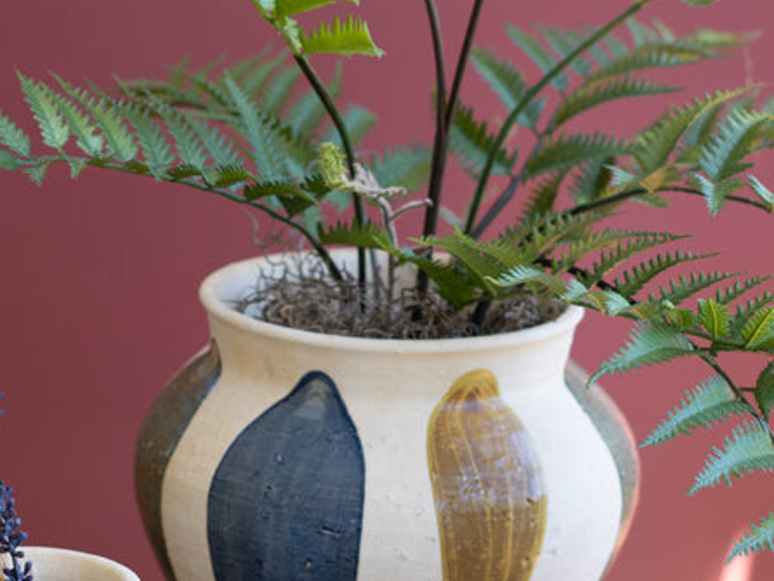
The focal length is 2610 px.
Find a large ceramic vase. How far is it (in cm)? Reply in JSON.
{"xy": [380, 519], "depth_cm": 120.0}
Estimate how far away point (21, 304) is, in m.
1.637
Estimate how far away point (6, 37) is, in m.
1.582
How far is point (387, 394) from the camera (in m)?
1.215
